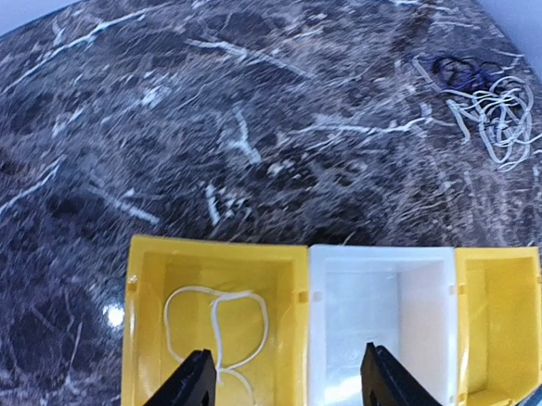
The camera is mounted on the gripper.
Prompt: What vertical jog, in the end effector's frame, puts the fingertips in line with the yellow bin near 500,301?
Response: down 13.0 cm

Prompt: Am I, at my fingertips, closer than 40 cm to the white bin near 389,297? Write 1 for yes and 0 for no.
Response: 1

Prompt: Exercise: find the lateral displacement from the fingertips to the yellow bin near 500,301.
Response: right 23.4 cm

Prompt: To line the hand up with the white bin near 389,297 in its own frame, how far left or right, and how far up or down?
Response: right 10.0 cm, then down 11.7 cm

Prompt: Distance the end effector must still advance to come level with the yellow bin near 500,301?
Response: 14.4 cm

